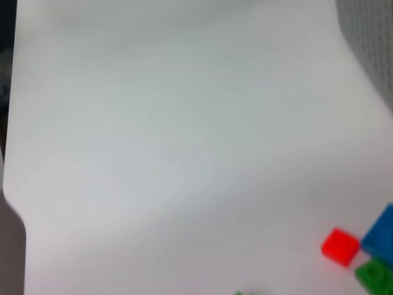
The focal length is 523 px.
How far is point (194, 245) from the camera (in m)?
0.340
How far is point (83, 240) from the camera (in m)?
0.375
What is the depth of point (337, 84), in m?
0.390
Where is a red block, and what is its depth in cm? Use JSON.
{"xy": [339, 245], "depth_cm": 30.2}
